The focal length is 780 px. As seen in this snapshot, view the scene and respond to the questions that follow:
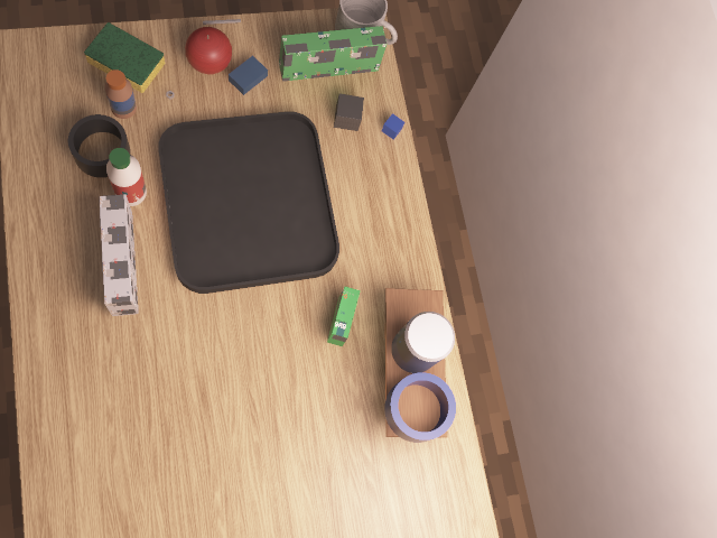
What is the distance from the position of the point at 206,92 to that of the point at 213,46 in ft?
0.288

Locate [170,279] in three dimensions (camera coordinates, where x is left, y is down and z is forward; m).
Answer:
(0.308, 0.017, 1.282)

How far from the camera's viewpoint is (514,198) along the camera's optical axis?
69.15 inches

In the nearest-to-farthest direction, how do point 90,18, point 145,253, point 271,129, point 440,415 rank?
point 440,415
point 145,253
point 271,129
point 90,18

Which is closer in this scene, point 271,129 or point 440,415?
point 440,415

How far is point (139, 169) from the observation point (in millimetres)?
1225

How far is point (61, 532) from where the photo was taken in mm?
1149

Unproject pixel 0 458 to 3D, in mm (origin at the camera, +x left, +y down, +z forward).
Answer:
(805, 427, 1757)

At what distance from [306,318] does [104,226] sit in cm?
35.1

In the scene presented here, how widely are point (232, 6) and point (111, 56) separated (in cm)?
91.8

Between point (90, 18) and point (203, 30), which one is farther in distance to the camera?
point (90, 18)

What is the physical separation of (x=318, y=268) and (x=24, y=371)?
49.0 centimetres

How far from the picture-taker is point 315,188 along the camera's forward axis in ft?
4.475

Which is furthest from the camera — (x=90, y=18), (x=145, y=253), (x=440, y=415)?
(x=90, y=18)

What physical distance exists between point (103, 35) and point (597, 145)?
2.896ft

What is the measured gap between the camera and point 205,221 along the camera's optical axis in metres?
1.317

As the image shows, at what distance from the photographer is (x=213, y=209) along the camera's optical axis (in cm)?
132.5

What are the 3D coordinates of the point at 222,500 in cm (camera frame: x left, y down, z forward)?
(20.8, 35.4, 119.6)

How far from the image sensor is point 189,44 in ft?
4.402

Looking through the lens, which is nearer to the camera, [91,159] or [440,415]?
[440,415]

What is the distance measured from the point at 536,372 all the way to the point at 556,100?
2.026 feet

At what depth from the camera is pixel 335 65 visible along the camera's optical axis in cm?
140.2

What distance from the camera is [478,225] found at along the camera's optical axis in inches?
78.80
